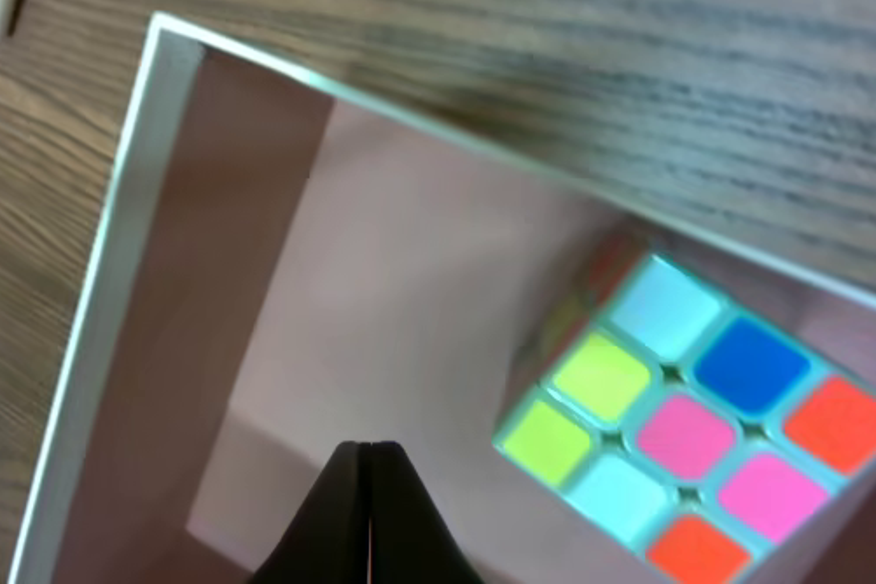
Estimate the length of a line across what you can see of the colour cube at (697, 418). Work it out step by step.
True span ≈ 5.5 cm
Endpoints: (615, 538), (765, 321)
Span in pixels = √((765 - 615)² + (538 - 321)²) = 264 px
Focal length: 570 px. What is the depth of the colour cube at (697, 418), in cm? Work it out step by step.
Distance = focal length · true span / span in pixels = 570 · 5.5 / 264 = 11.9 cm
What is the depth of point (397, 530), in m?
0.06
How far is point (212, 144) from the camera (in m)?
0.13
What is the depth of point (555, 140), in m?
0.17
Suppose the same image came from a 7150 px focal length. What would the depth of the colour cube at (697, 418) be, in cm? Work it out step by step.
Distance = focal length · true span / span in pixels = 7150 · 5.5 / 264 = 149.0 cm
